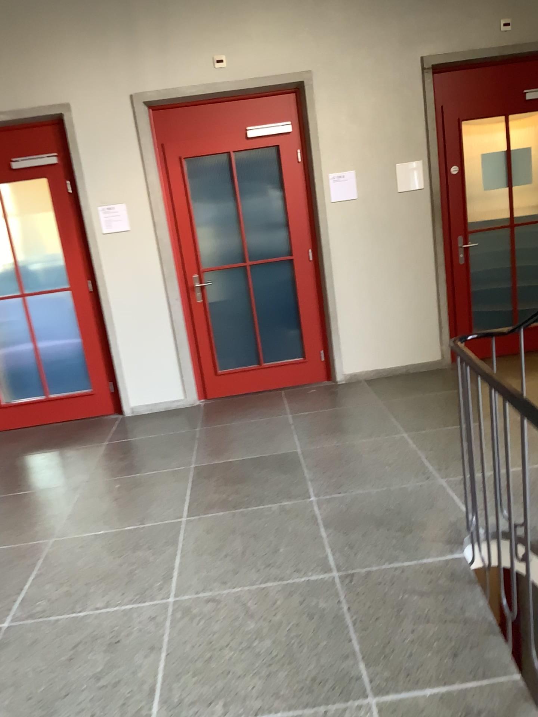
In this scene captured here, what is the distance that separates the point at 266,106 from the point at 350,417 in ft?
8.15

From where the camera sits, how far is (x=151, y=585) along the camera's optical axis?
2.59 m

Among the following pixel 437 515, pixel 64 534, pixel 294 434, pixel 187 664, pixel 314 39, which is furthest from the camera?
pixel 314 39

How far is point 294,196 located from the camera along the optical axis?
4.79 m

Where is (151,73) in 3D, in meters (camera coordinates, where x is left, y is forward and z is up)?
(0.89, 4.47, 2.12)

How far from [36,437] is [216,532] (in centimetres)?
236

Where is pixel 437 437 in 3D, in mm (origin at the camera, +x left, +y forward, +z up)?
(-1044, 3738, -504)

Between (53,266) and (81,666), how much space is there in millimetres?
3399

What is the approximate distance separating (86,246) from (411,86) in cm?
283

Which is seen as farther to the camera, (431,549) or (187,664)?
(431,549)

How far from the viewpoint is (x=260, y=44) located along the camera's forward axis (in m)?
4.50

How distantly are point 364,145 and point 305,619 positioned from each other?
12.0ft

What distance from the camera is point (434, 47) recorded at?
4.58m

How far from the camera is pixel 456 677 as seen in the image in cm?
190

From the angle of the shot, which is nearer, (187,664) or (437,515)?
(187,664)

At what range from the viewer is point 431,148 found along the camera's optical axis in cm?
477

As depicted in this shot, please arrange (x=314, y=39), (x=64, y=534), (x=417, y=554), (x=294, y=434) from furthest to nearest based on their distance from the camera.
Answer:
(x=314, y=39) → (x=294, y=434) → (x=64, y=534) → (x=417, y=554)

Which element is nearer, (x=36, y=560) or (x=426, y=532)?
(x=426, y=532)

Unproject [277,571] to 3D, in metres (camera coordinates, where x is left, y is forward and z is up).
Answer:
(-0.03, 2.58, -0.93)

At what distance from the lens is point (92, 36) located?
14.4ft

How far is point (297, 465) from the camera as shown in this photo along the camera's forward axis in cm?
362

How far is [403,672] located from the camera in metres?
1.96

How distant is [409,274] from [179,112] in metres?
2.24
